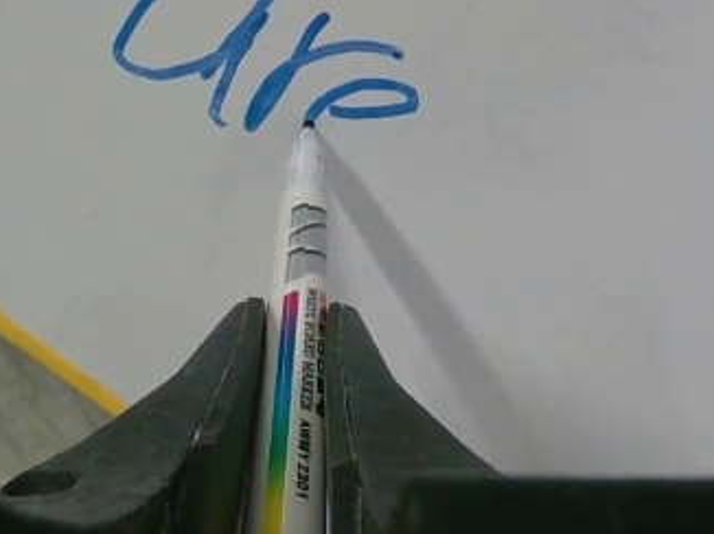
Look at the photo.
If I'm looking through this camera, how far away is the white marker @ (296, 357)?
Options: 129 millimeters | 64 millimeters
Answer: 129 millimeters
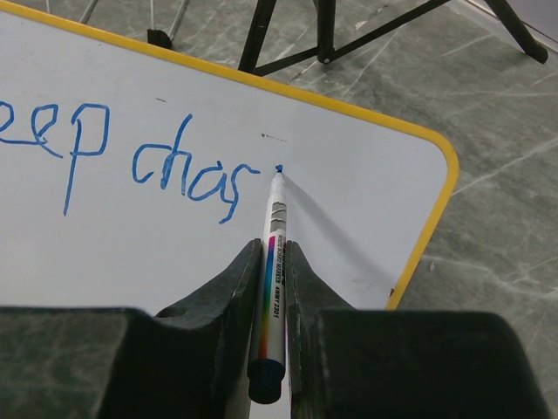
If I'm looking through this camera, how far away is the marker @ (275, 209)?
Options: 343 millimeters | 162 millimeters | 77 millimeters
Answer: 162 millimeters
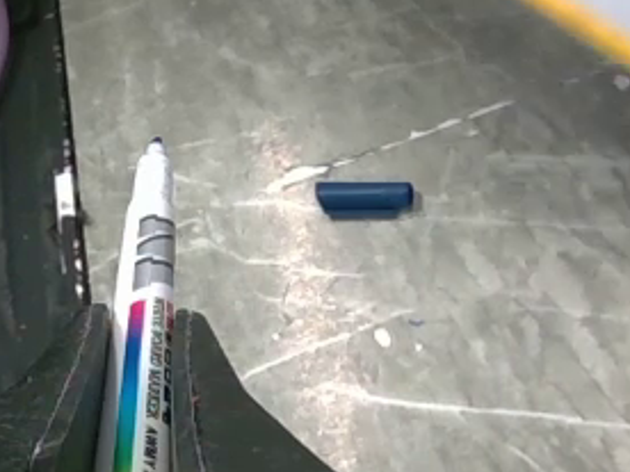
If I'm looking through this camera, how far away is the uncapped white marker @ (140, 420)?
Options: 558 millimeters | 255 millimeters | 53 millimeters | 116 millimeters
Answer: 116 millimeters
